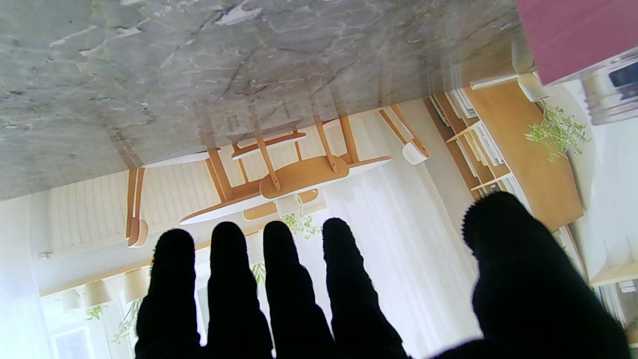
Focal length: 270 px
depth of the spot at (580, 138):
0.62 m
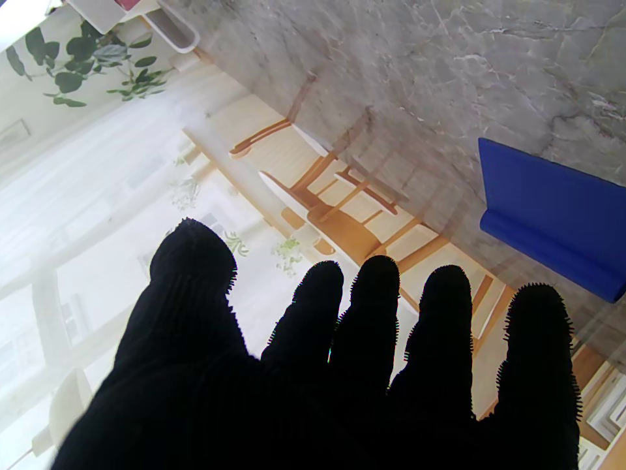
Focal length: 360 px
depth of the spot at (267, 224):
0.64 m
